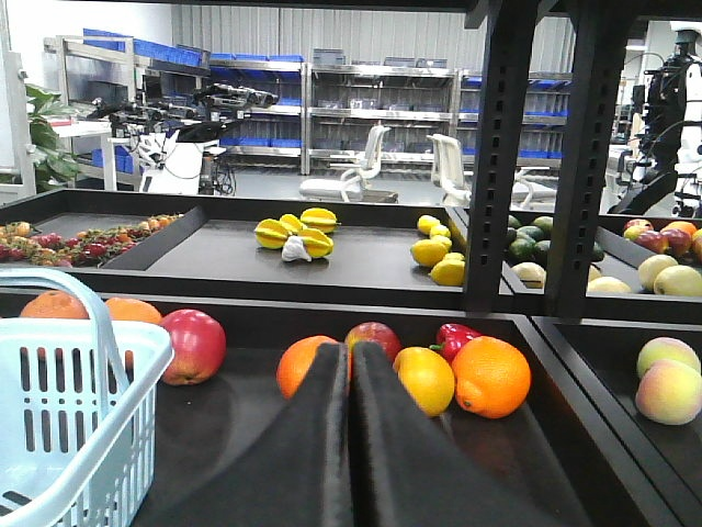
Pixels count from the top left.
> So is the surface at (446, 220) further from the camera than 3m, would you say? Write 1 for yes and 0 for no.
0
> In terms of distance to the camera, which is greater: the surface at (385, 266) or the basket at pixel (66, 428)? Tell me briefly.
The surface at (385, 266), it's more distant.
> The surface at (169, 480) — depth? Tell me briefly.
Depth: 0.544m.
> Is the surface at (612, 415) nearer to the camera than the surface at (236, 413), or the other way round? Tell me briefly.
The nearer one is the surface at (612, 415).
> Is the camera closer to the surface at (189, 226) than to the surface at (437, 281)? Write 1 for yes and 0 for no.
0
